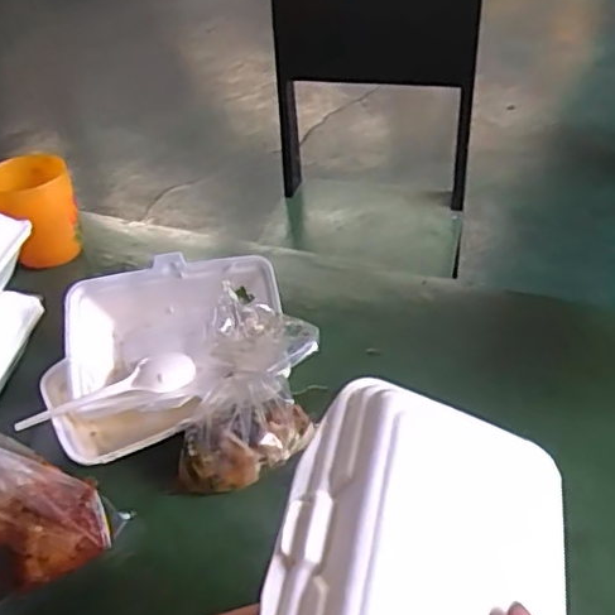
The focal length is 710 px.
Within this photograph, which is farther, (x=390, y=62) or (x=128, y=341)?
(x=390, y=62)

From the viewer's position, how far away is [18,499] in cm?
47.5

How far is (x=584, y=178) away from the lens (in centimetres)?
198.6

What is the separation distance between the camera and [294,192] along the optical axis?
132.0 centimetres

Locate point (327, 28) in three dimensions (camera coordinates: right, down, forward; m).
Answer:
(0.031, -0.435, 1.107)

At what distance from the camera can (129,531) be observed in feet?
1.66

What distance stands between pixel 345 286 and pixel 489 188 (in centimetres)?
141.4

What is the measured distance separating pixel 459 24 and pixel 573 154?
1.09m

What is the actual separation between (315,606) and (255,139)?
2.25m

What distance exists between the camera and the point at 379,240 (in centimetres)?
120.2

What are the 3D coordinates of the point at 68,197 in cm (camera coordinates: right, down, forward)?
(-24.2, -11.1, 72.4)

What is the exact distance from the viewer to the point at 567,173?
1998mm

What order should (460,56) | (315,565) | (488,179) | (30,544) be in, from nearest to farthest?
(315,565) < (30,544) < (460,56) < (488,179)

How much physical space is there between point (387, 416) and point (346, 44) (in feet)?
3.01

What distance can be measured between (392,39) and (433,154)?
1.14 m

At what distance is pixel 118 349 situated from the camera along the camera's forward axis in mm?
617

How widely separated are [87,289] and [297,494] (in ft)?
1.18

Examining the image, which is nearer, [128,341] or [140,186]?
[128,341]

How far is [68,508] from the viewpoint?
0.48m

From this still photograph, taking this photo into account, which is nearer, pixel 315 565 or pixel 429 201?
pixel 315 565

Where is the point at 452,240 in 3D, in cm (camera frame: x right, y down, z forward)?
(24.4, -11.2, 119.7)

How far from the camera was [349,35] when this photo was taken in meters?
1.11

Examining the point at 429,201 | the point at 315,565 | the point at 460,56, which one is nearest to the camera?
the point at 315,565
